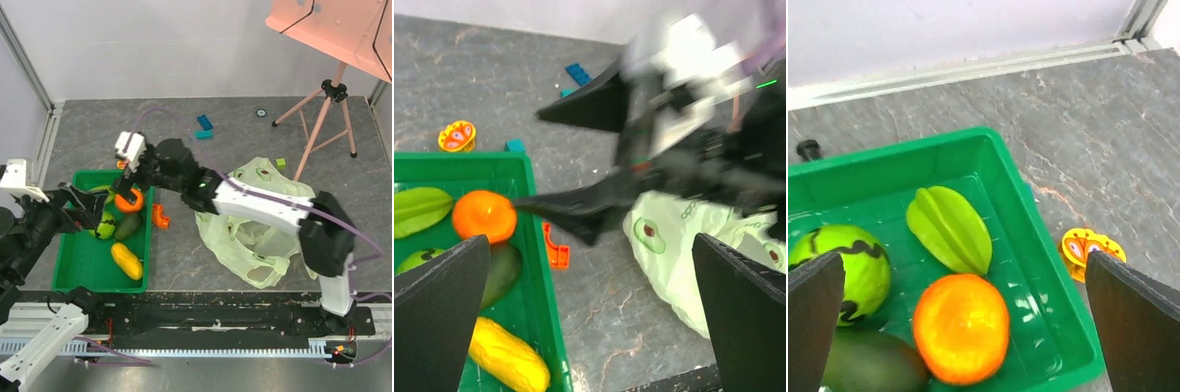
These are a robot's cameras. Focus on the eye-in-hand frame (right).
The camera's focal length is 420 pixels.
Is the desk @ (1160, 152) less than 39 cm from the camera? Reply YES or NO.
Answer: NO
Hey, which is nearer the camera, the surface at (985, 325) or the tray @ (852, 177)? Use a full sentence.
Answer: Checking the surface at (985, 325) against the tray @ (852, 177), the one with less depth is the surface at (985, 325).
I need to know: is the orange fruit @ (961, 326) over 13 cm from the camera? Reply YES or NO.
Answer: YES
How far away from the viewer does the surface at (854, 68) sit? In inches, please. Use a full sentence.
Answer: Along the camera's viewing axis, the surface at (854, 68) is 21.4 in out.
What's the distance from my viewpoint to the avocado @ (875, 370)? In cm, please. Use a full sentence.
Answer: The avocado @ (875, 370) is at a depth of 28.7 cm.
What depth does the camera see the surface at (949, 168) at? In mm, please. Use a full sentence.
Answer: Seen from the camera, the surface at (949, 168) lies at a depth of 429 mm.
